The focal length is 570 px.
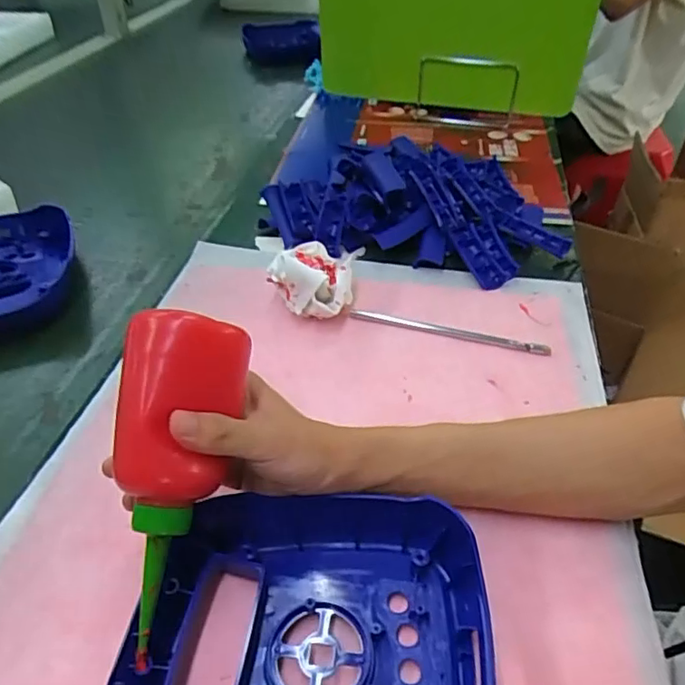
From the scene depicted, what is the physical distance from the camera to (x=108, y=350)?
19.66 inches

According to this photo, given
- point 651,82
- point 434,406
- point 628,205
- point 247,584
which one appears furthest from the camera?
point 651,82

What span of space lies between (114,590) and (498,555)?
0.231 meters

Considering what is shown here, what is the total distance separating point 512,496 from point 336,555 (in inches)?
4.53

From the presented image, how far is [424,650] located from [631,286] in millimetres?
1015

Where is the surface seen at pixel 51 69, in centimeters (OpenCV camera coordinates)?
(-51.5, -48.3, 100.5)

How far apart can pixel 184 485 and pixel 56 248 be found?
437 millimetres

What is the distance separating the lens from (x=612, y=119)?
1.359 metres

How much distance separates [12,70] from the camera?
1.001 metres

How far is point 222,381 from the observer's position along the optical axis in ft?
0.990

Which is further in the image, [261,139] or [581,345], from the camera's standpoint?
[261,139]

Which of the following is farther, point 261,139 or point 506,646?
point 261,139

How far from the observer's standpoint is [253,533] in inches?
13.87

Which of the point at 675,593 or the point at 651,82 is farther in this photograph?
the point at 651,82

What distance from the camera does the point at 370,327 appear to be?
51.6 centimetres

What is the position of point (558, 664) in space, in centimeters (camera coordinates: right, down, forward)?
(11.4, 17.0, 30.0)

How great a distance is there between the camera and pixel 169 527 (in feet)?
0.948

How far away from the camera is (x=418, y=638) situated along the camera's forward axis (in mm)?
311

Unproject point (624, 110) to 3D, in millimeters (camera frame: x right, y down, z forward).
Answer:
(677, -557, 1364)

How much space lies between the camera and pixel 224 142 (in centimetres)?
80.6

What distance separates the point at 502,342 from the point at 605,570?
0.674ft

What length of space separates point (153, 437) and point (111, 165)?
1.065 meters

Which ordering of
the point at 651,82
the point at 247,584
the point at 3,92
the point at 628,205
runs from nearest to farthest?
the point at 247,584
the point at 3,92
the point at 628,205
the point at 651,82
